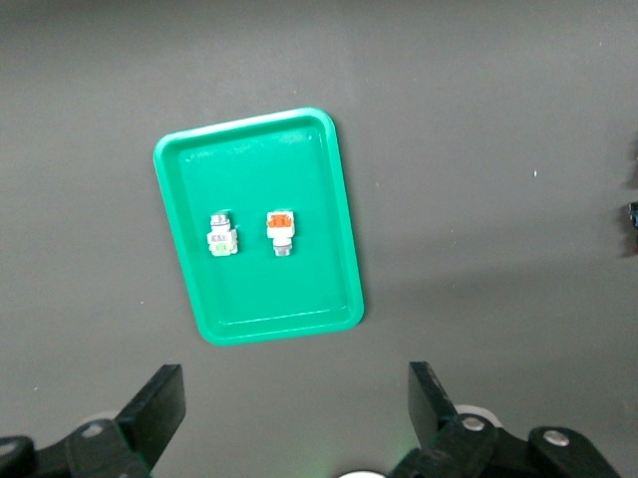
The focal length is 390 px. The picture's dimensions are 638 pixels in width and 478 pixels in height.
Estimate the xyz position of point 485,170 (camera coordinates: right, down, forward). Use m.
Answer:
(0.236, -0.105, 0.555)

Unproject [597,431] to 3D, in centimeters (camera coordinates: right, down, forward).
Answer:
(46.3, 31.7, 64.4)

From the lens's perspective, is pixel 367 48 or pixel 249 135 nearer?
pixel 367 48

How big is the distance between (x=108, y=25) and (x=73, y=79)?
0.095 meters

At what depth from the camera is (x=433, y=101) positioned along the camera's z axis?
21.17 inches

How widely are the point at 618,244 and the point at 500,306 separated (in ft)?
0.621

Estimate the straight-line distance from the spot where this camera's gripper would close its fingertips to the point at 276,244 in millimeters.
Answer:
419

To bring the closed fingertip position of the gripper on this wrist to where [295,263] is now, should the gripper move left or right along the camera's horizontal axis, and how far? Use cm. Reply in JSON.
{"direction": "left", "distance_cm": 3.1}

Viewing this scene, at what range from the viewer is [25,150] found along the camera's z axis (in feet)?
1.951

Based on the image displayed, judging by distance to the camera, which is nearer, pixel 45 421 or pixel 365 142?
pixel 365 142

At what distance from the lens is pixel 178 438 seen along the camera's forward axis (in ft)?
2.318

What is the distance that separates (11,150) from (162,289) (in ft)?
1.031

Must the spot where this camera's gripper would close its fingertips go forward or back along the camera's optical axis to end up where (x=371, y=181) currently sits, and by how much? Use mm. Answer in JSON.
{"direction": "forward", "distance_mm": 406}

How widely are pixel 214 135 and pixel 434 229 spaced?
351mm

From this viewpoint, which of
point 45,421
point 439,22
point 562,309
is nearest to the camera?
point 439,22

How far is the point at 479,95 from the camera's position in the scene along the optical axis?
53.2 cm

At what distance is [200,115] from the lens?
1.851ft

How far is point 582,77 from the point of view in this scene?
0.517m

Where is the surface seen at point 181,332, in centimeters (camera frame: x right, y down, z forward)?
(-23.7, 15.1, 65.2)

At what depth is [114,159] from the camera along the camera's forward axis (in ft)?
1.933

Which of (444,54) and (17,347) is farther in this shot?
(17,347)

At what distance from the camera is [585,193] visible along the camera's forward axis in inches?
21.71

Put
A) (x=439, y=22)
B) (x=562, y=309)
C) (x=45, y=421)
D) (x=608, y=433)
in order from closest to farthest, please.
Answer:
(x=439, y=22), (x=562, y=309), (x=608, y=433), (x=45, y=421)

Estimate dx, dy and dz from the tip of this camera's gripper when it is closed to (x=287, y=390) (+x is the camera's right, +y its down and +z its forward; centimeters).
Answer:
(-4.9, 19.3, 50.1)

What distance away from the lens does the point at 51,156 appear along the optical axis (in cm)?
59.4

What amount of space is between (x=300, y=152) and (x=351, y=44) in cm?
16.3

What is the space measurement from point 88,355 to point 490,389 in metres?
0.696
